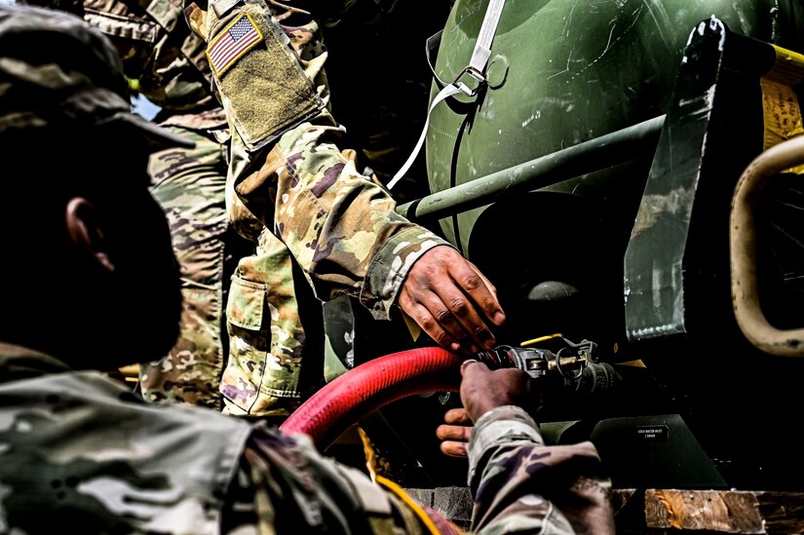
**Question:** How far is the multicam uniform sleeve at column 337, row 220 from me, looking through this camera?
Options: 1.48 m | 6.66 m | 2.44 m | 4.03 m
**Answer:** 2.44 m

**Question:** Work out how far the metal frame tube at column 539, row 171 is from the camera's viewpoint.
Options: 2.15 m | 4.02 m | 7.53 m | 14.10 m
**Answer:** 2.15 m

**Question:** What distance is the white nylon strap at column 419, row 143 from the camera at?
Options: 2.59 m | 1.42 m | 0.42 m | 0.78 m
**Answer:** 2.59 m

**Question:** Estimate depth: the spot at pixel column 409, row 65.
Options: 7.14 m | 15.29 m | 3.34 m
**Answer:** 3.34 m

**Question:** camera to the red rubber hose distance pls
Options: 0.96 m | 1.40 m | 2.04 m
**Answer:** 2.04 m

